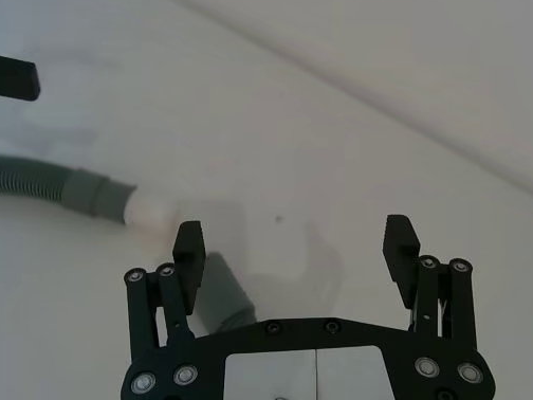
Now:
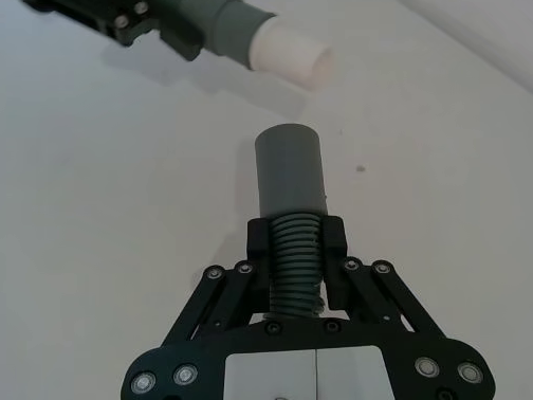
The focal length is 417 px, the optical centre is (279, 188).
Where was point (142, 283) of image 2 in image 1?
[74, 376]
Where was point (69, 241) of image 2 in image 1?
out of view
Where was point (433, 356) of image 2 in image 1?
on the gripper
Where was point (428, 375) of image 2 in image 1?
on the gripper
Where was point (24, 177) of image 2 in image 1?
out of view
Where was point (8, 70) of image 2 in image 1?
out of view
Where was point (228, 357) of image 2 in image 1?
on the gripper
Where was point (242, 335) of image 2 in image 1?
on the gripper
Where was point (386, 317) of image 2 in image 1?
on the gripper
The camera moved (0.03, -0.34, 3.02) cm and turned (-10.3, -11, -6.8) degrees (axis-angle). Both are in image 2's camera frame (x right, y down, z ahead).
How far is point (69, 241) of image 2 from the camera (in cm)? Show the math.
Same point in image 1: out of view, so can't triangulate
Depth by eye: about 23.5 cm
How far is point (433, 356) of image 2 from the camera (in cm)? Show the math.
Same point in image 1: it moves with the camera, so can't triangulate
Depth by eye: about 10.9 cm
